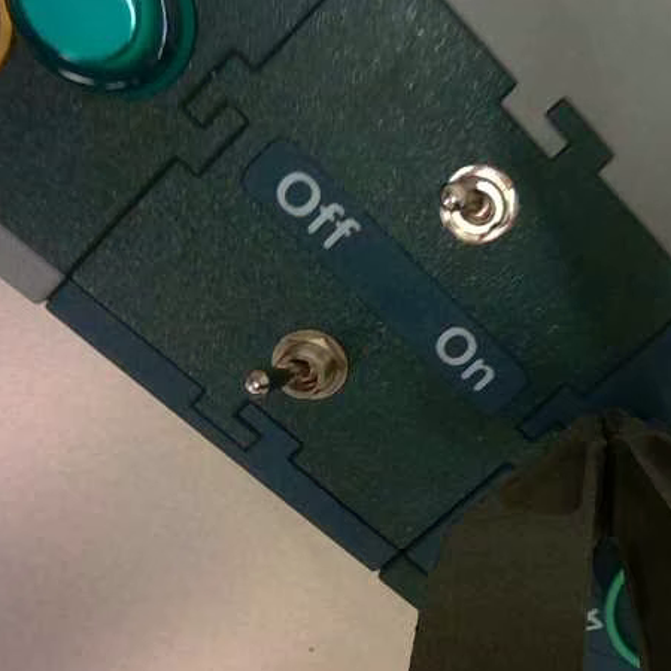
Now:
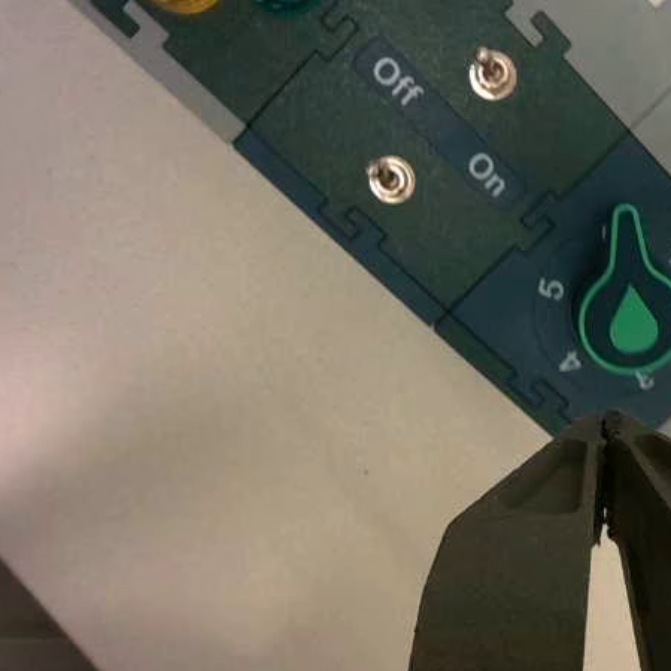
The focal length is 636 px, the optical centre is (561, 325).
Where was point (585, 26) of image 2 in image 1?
[641, 129]
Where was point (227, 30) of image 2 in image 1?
[18, 120]
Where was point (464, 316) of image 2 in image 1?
[425, 559]
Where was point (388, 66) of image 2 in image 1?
[300, 186]
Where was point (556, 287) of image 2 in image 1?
hidden
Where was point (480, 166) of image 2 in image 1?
[454, 346]
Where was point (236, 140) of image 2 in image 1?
[49, 298]
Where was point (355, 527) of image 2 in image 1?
out of view
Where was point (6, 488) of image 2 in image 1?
out of view
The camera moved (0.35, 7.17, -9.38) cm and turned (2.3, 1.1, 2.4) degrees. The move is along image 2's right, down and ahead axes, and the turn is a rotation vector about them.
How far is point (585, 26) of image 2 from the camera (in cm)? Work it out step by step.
Same point in image 1: (641, 129)
Lens distortion: small
With the camera's turn undone = (641, 129) rotated by (-2.3, -1.1, -2.4) degrees = (620, 154)
Disparity in y = 154 - 26 = 128 px
Pixels from centre = 154 - 325 = -171 px
Depth = (focal length * move down - pixels from centre * move ahead) / disparity = (636 * 7.17 - (-171) * (-9.38)) / 128 = (4560.12 - 1603.98) / 128 = 2956.14 / 128 = 23.1 cm
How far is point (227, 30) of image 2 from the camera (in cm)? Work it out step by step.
Same point in image 1: (18, 120)
Lens distortion: too large to triangulate
Estimated depth ~ 22.0 cm
